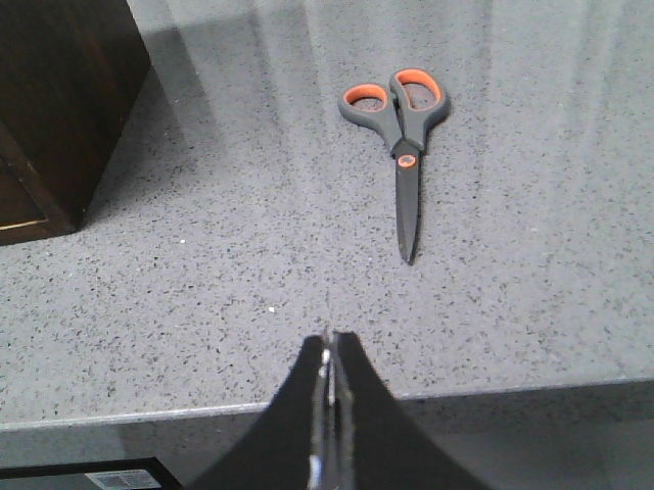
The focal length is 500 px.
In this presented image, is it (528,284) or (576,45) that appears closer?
(528,284)

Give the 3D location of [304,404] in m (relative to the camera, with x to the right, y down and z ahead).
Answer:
(-0.004, 0.028, 0.083)

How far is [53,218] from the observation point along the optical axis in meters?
0.321

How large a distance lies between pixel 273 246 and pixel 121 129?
0.208m

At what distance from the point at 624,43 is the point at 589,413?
31.7 centimetres

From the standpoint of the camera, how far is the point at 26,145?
291mm

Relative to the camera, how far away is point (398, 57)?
447 mm

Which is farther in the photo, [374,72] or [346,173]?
[374,72]

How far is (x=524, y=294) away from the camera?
0.799ft

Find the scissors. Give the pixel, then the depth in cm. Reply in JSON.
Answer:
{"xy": [402, 134], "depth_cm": 34.3}

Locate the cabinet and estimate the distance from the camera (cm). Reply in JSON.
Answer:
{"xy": [50, 112], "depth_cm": 32.0}

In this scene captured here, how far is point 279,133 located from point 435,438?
246 mm

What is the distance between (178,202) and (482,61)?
0.271m

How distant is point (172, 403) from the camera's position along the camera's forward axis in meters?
0.230

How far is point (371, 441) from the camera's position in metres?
0.072

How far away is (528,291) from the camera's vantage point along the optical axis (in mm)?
245

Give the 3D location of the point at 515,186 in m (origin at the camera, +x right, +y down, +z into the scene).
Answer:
(0.111, -0.029, 0.301)

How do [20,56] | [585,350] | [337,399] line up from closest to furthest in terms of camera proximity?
[337,399], [585,350], [20,56]

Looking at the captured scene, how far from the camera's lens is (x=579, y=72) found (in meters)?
0.380
